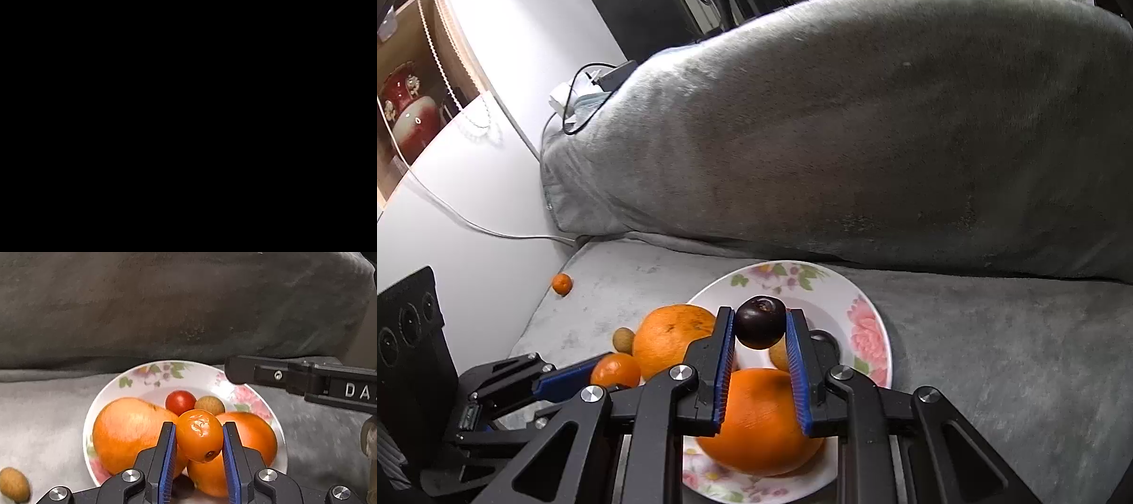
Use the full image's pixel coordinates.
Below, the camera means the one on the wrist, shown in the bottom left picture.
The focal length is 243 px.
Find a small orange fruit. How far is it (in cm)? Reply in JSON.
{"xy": [198, 438], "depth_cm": 10.7}
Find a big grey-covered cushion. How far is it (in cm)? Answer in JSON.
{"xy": [125, 273], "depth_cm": 19.9}
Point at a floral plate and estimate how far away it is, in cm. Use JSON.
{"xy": [255, 394], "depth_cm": 25.0}
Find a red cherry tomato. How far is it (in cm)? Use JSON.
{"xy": [180, 402], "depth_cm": 22.4}
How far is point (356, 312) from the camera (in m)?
0.360
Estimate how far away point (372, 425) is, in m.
0.124
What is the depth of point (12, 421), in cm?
18.4
